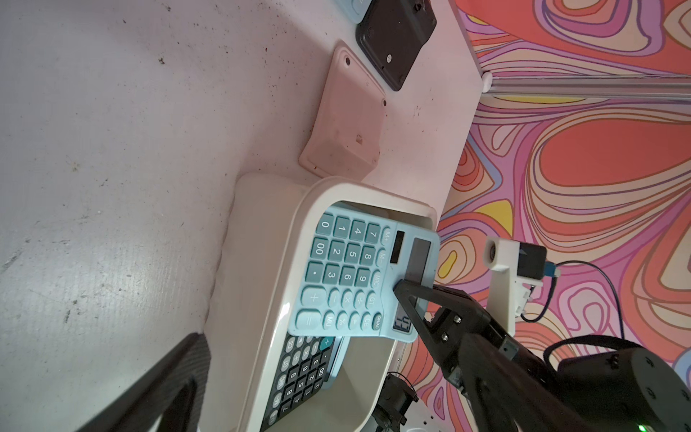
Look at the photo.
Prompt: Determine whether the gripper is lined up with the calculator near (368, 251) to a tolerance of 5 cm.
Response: nope

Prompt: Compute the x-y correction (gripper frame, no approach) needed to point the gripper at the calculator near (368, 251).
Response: 2.2 cm right / 5.9 cm down

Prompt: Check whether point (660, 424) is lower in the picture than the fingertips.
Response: yep

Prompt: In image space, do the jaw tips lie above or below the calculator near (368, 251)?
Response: below

